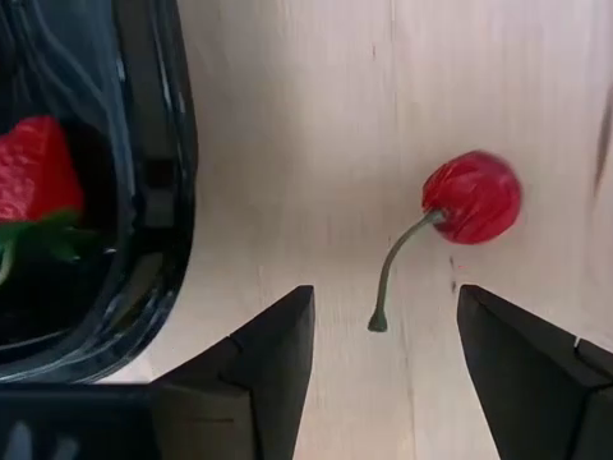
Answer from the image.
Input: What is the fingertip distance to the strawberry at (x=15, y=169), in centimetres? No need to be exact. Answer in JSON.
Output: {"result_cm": 10}
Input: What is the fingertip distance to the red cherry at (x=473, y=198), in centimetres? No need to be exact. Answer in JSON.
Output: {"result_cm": 4}
